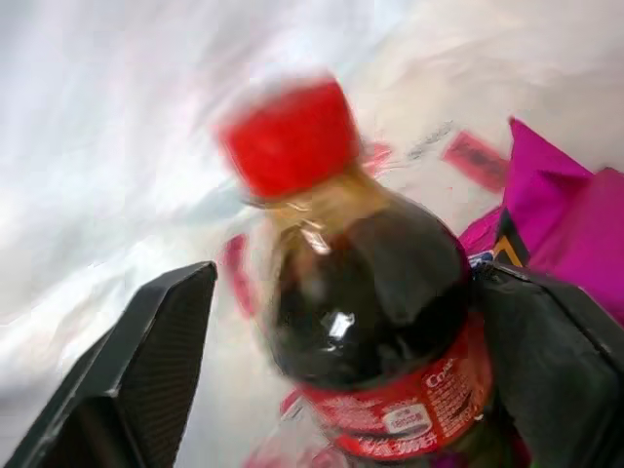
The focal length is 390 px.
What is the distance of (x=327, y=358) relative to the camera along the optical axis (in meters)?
0.088

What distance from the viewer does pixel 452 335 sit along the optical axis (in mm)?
88

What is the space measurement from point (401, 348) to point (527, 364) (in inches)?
0.95

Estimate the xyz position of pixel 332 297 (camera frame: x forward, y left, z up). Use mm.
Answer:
(86, -6, -14)

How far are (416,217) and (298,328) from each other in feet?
0.127

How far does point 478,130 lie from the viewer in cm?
22.3

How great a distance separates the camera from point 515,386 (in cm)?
7.9

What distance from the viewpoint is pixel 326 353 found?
0.087 metres

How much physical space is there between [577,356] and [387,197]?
0.161ft

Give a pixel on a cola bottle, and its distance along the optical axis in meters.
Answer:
(375, 312), 0.083 meters

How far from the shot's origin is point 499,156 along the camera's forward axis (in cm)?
20.2

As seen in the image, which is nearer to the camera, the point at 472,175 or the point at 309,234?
the point at 309,234

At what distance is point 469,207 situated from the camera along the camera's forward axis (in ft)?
0.673

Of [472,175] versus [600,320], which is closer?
[600,320]

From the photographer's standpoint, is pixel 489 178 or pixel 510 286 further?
pixel 489 178

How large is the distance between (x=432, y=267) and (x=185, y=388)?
60 mm

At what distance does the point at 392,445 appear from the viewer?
0.324 feet

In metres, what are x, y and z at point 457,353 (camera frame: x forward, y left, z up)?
(0.090, -0.036, -0.028)
